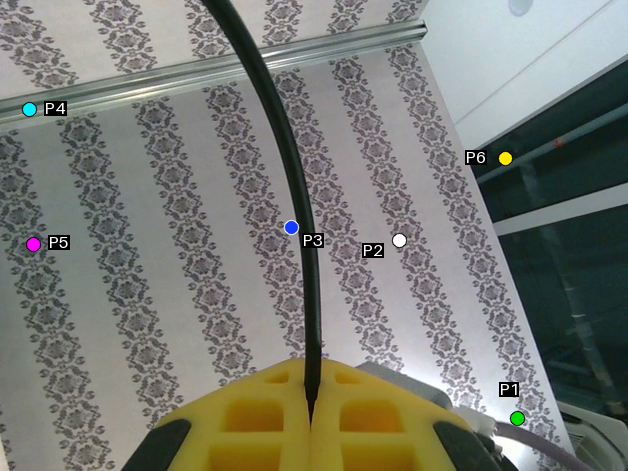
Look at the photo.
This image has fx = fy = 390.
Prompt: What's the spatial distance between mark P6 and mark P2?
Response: Approx. 2.058 metres

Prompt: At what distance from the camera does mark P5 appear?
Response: Approx. 0.658 metres

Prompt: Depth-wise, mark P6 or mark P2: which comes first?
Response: Mark P2

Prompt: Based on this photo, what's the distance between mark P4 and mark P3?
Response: Approx. 0.502 metres

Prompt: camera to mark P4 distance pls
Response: Approx. 0.662 metres

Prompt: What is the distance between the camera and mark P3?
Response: Approx. 0.747 metres

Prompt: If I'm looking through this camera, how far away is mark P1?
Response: Approx. 0.782 metres

